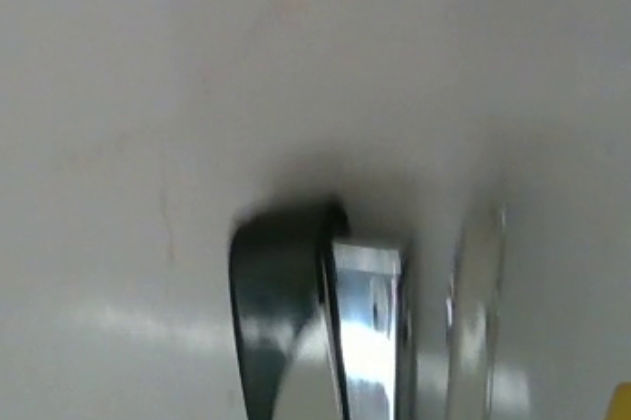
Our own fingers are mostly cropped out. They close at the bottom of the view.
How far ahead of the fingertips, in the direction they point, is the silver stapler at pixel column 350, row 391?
approx. 5.5 centimetres
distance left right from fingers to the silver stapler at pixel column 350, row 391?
right 2.1 centimetres
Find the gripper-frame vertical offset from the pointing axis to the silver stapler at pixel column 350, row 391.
down 5.1 centimetres
